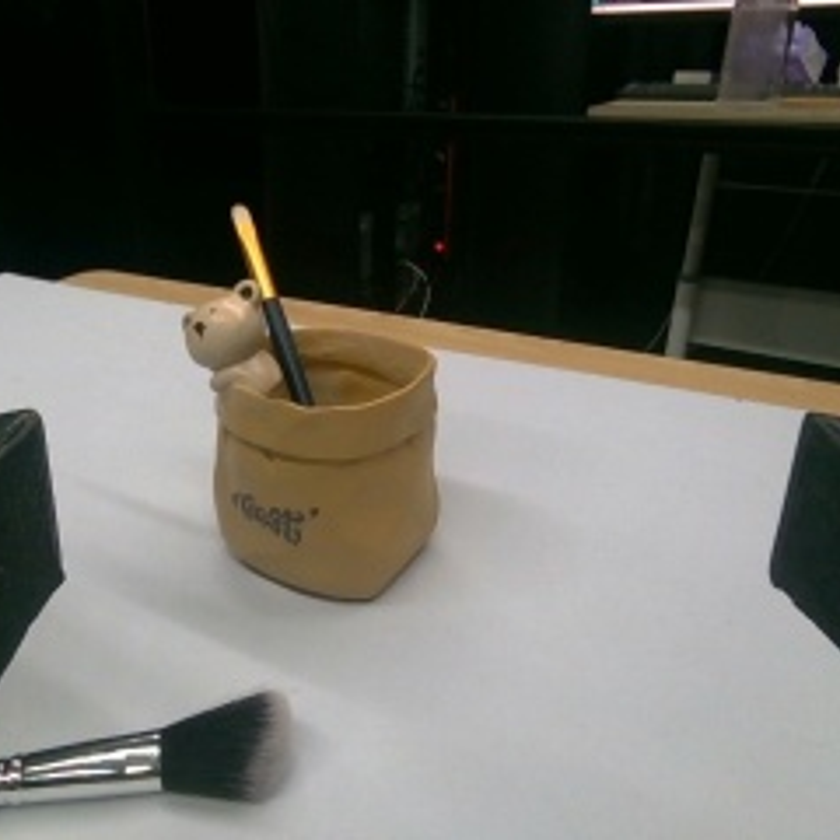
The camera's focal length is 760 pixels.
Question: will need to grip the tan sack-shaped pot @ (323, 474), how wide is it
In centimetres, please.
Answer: 7.8 centimetres

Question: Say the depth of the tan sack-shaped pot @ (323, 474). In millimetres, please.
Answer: 245 millimetres

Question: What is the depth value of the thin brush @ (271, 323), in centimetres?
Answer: 27.1 centimetres

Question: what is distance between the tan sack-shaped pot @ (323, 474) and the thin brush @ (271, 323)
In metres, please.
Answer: 0.061 metres

